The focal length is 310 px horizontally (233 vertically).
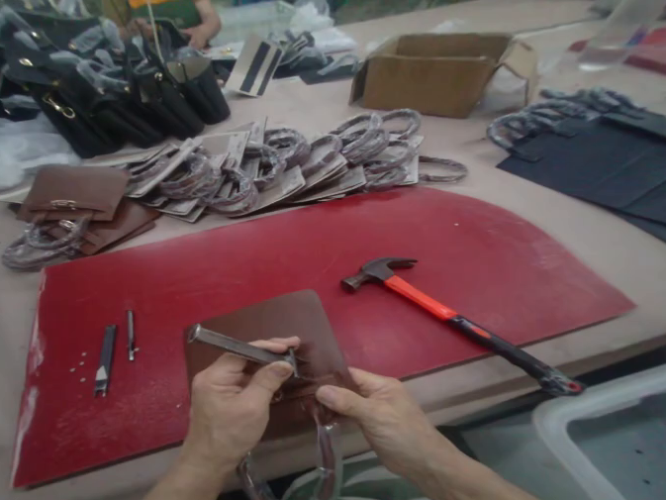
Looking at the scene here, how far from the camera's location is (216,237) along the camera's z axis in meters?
0.505

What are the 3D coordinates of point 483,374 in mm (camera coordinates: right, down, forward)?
(168, 192, 378)

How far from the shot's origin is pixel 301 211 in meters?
0.565

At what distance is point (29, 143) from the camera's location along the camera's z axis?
2.173 feet

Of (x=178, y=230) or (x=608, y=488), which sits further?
(x=178, y=230)

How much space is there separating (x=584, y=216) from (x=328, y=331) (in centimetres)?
48.4

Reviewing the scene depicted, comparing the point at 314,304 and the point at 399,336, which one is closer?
the point at 314,304

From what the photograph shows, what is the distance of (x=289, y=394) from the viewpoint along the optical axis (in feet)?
0.926

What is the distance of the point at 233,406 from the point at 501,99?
1.065 m

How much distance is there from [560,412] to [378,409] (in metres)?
0.272

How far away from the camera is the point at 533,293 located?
44.9 centimetres

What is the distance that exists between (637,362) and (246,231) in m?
0.634

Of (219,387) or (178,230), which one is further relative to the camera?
(178,230)

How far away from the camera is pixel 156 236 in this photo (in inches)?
20.61

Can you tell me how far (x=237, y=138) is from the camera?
2.016 feet

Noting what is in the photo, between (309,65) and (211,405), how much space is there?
1.307m

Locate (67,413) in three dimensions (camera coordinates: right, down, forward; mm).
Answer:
(-299, 247, 284)

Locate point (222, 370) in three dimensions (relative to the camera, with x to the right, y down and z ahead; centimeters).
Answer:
(-9.1, 13.4, 23.7)

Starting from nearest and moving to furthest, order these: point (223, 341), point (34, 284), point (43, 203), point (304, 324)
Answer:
point (223, 341)
point (304, 324)
point (34, 284)
point (43, 203)

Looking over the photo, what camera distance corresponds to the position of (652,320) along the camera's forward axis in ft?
1.450

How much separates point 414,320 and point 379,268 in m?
0.099

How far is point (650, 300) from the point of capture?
45.8 cm

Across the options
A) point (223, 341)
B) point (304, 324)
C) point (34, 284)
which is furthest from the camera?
point (34, 284)
